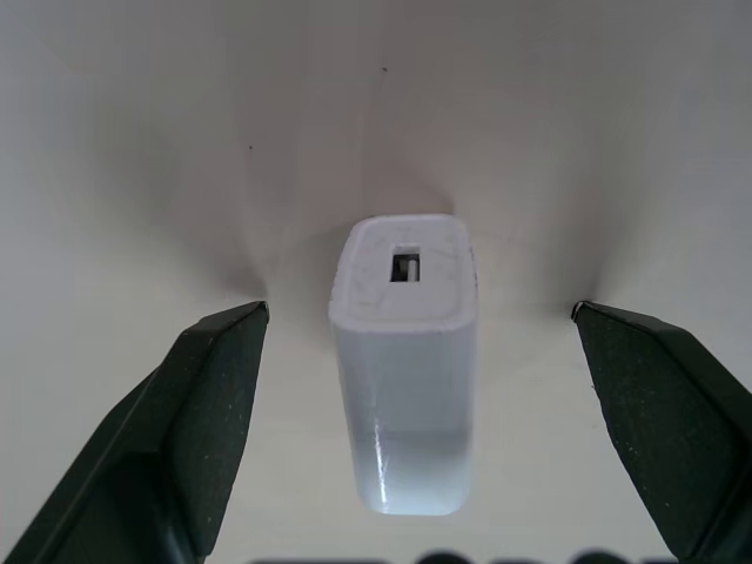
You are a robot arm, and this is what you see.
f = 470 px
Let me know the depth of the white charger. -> 7 cm
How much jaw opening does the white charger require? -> 2 cm
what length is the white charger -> 6 cm
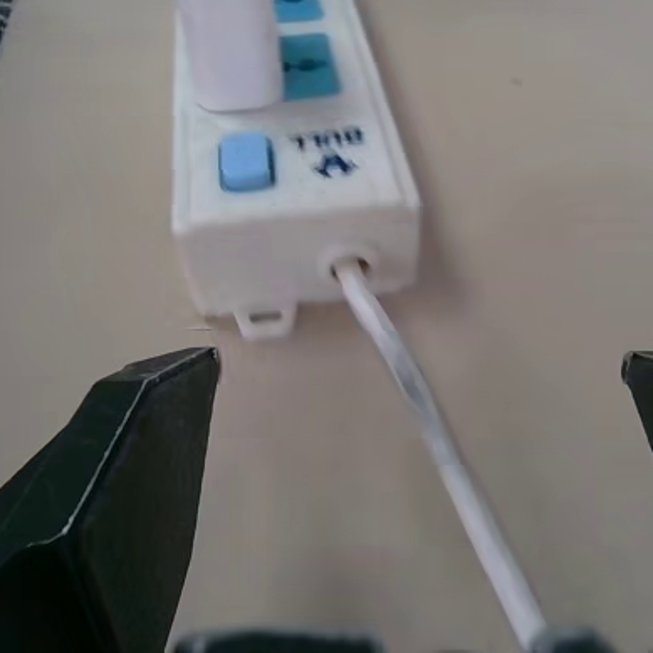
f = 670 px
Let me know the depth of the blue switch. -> 16 cm
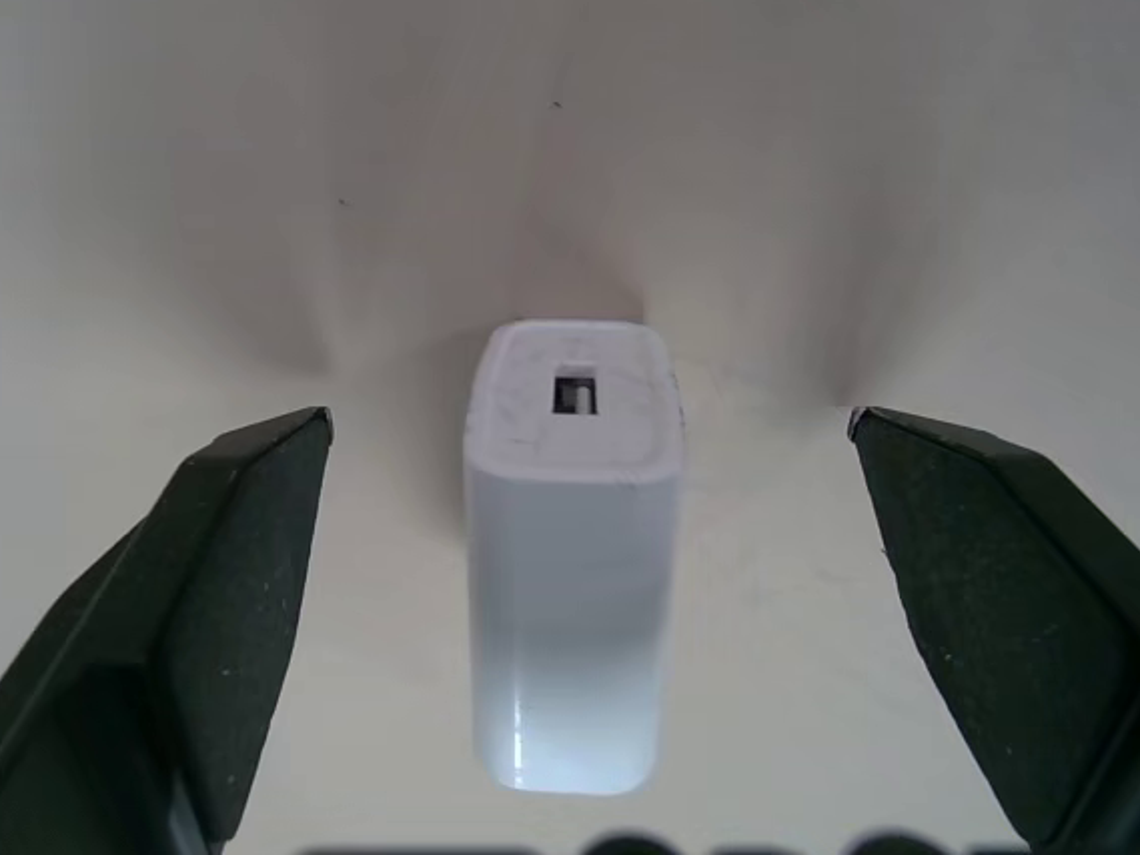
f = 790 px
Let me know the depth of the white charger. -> 8 cm
